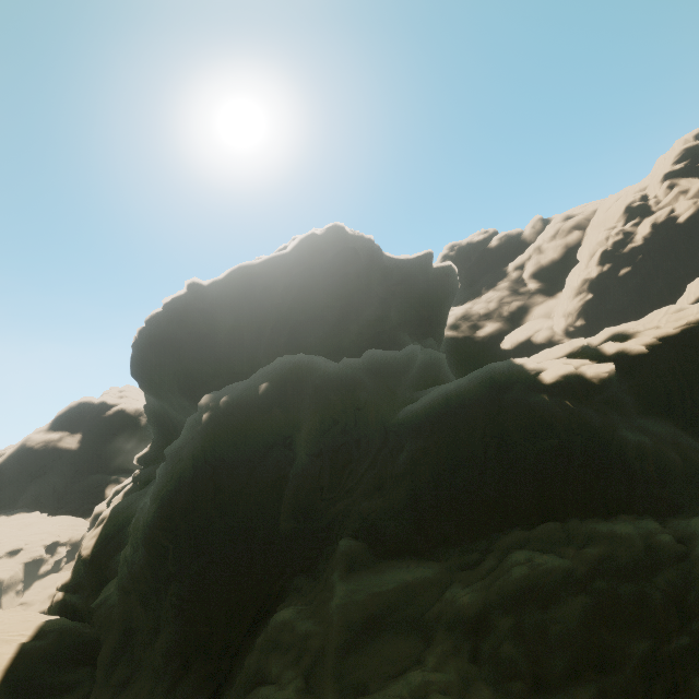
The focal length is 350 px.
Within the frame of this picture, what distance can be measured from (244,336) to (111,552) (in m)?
26.0

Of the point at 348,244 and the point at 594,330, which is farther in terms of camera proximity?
the point at 594,330

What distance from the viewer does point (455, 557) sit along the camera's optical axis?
18.2 m

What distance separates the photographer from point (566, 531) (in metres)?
17.1

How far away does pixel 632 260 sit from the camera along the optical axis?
60.6 meters

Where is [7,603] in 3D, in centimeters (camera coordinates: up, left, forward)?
(-3896, 5254, 5362)

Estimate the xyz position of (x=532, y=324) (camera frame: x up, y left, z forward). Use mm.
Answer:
(5449, -40566, 77500)

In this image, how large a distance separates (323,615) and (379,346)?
31.3 m

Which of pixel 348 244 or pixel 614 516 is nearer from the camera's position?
pixel 614 516

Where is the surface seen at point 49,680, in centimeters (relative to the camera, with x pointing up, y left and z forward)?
(-2241, 2027, 2362)

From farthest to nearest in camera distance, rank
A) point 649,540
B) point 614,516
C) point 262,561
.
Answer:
point 262,561 → point 614,516 → point 649,540

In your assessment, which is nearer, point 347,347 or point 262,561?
point 262,561

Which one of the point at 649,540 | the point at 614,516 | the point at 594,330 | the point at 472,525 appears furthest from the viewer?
the point at 594,330

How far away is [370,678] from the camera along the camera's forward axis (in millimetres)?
12641

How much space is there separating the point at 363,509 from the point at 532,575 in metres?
10.3

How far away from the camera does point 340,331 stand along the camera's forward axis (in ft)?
143

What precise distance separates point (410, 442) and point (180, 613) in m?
16.9

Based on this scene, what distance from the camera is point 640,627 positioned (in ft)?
38.8

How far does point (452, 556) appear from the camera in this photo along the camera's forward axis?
60.2 ft

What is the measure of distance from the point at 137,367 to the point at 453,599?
1853 inches

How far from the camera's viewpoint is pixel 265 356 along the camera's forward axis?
137 feet

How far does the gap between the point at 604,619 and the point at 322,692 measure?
406 inches

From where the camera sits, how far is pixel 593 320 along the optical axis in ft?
214
